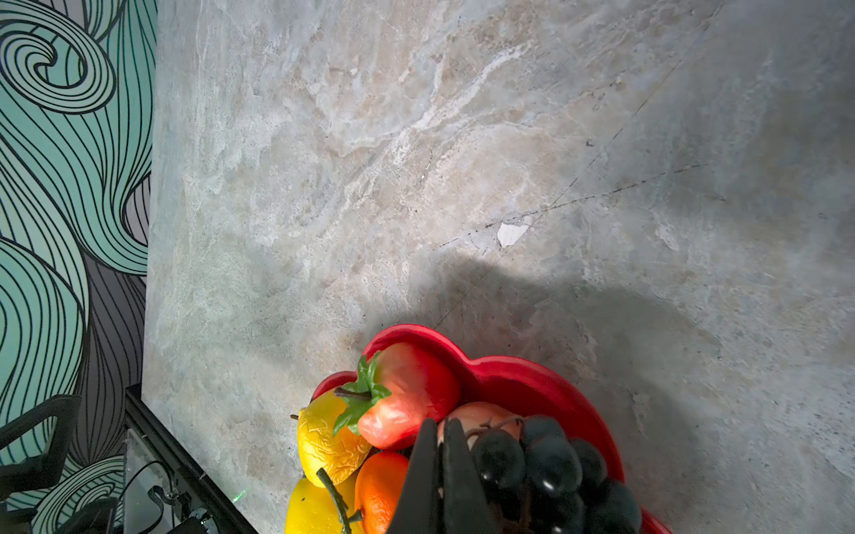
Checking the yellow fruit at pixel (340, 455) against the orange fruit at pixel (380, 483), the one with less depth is the orange fruit.
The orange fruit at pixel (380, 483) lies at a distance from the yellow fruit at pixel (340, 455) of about 1.5 in.
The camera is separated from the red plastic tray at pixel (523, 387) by 6.0 in.
